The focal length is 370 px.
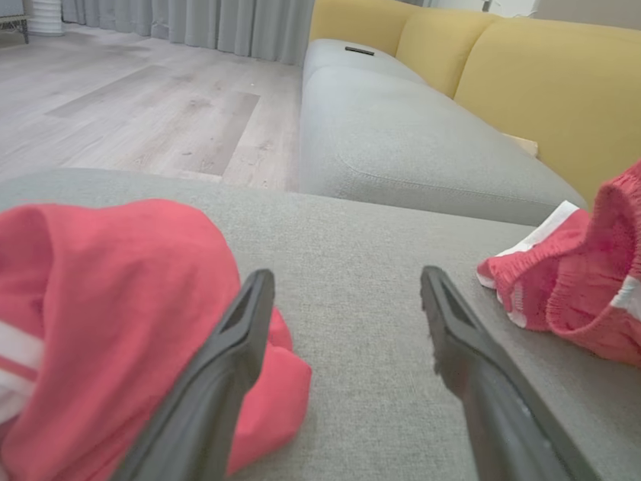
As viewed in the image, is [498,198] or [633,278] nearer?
[633,278]

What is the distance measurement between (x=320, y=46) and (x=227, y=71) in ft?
3.085

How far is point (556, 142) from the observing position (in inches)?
35.75

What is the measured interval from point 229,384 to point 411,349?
0.623 ft

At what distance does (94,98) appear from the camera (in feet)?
5.617

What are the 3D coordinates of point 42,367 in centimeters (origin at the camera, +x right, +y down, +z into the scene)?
(-8.8, 4.0, 11.9)

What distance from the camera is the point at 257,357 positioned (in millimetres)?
86

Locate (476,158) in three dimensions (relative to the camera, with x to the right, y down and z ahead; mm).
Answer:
(312, -163, 726)

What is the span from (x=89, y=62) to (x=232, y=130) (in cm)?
125.2

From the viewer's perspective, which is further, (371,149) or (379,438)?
(371,149)

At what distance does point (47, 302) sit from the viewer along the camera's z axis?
12.1 cm

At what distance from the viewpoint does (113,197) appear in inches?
14.29

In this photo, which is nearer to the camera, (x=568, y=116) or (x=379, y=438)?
(x=379, y=438)

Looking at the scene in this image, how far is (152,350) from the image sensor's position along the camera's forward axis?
14.2 centimetres

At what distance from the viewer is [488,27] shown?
1.451 metres

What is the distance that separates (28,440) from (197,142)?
1484 millimetres

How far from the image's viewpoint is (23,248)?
12.7 centimetres
